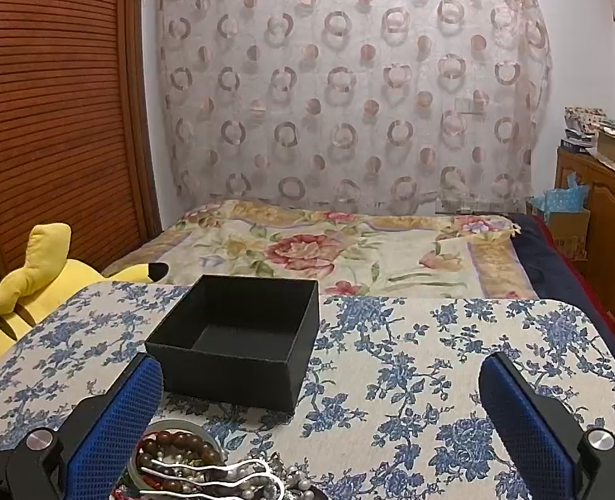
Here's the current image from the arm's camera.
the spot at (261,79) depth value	2.1 m
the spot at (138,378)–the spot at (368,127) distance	2.2 m
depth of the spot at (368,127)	2.1 m
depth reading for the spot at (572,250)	1.6 m
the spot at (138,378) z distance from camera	0.1 m
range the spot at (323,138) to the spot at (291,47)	0.6 m
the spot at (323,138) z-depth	2.2 m
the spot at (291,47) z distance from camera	2.0 m
